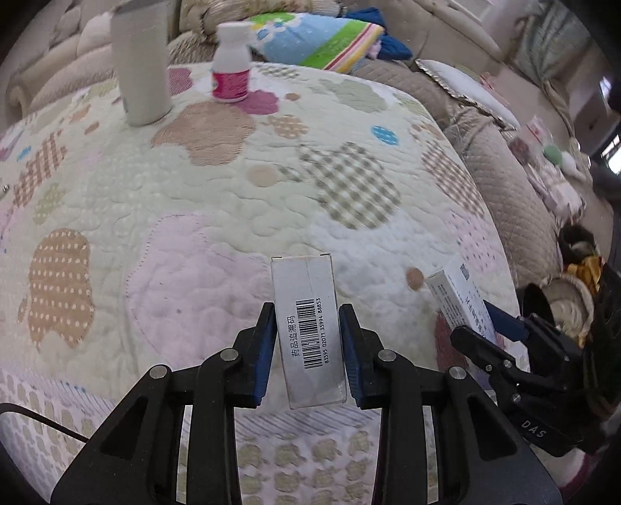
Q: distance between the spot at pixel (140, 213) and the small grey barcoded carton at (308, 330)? Straight-line distance, the spot at pixel (140, 213) to the small grey barcoded carton at (308, 330): 16.9 cm.
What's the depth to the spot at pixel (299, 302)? The scene depth at the spot at pixel (299, 302) is 10.1 cm.
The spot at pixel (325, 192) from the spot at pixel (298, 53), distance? The actual distance between the spot at pixel (325, 192) and the spot at pixel (298, 53) is close to 74.7 cm.
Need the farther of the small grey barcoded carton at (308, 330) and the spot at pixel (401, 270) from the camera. Between the small grey barcoded carton at (308, 330) and the spot at pixel (401, 270), the greater distance from the camera belongs to the spot at pixel (401, 270).
